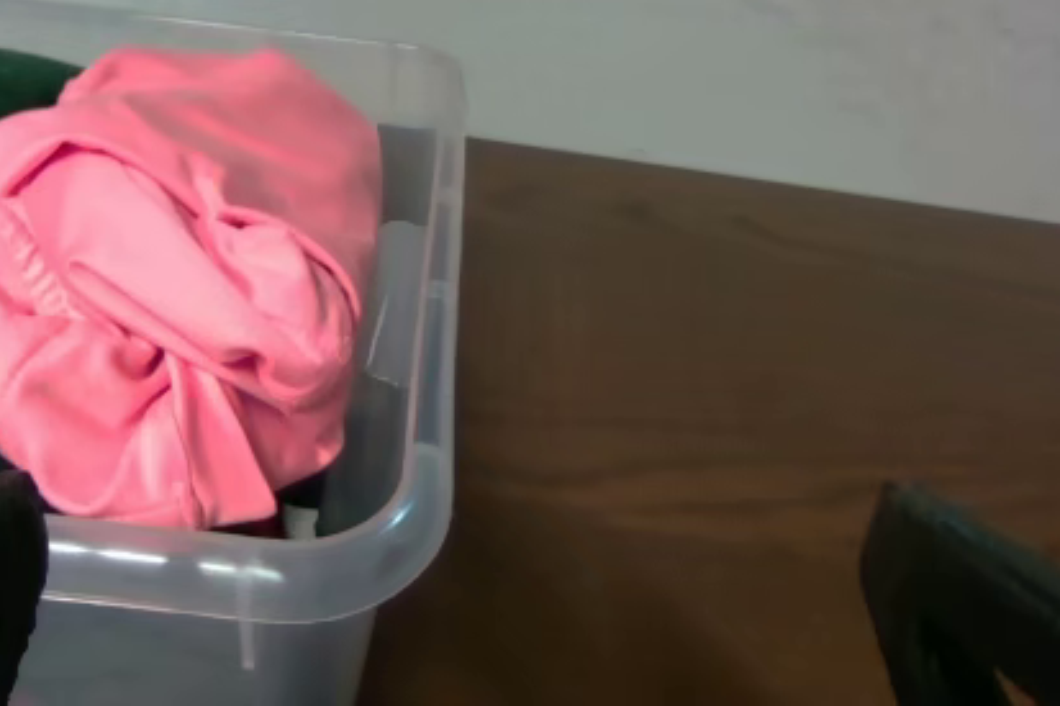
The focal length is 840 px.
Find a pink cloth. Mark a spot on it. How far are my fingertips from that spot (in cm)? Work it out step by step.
Where the fingertips would meet: at (450, 546), depth: about 9.5 cm
Pink cloth: at (132, 265), depth: about 18.6 cm
Forward = object depth - fingertip depth = 18.6 - 9.5 = 9.1 cm
Right of the fingertips: about -7.1 cm
Down from the fingertips: about -2.9 cm
Straight-line distance = sqrt(forward^2 + right^2 + down^2) = sqrt(9.1^2 + (-7.1)^2 + (-2.9)^2) = 11.9 cm
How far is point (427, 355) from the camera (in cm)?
18.3
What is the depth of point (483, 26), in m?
0.588
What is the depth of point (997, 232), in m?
0.592
